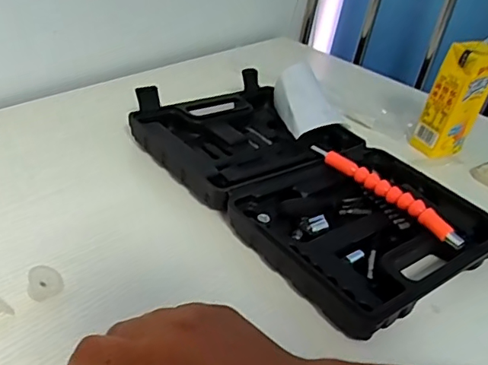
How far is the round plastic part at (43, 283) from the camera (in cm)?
37.4
